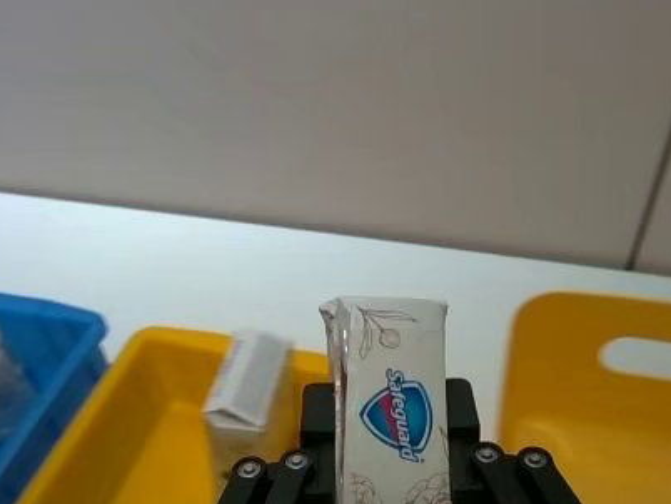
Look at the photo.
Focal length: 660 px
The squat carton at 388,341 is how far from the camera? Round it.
I'd say 0.16 m.
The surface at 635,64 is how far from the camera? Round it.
I'd say 0.44 m.
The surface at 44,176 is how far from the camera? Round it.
I'd say 0.65 m.
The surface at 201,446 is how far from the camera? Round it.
I'd say 0.43 m.
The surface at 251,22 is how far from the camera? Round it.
I'd say 0.49 m.
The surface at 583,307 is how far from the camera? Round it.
I'd say 0.37 m.
